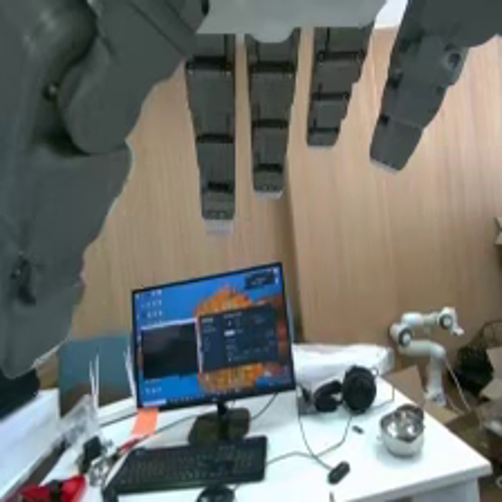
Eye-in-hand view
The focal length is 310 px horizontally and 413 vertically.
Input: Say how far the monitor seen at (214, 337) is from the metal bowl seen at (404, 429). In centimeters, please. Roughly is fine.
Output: Somewhere around 60 cm.
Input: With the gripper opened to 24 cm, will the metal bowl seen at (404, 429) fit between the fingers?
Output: Yep.
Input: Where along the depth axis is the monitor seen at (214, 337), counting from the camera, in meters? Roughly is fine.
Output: The depth is 1.05 m.
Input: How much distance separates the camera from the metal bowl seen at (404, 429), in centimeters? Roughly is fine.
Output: Approximately 79 cm.
